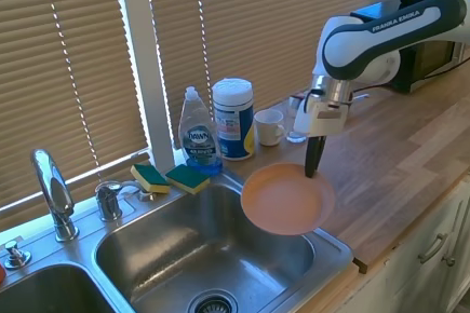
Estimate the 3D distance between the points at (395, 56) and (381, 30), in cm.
12.1
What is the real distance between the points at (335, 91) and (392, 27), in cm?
20.3
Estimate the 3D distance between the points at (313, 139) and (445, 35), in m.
0.343
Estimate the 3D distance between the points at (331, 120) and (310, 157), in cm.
9.1
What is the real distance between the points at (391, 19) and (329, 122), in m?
0.279
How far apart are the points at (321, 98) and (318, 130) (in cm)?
6.5
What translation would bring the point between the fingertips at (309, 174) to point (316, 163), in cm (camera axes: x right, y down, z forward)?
1.3, -2.5, -1.4
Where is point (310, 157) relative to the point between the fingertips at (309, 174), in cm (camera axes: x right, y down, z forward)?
0.1, -3.9, -1.9
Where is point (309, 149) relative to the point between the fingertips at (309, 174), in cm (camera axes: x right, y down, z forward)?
-0.2, -5.6, -2.2
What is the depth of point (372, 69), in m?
0.787
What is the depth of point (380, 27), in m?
0.733
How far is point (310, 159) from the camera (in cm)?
94.5
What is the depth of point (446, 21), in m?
0.681
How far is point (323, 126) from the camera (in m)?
0.915
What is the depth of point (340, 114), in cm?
99.3
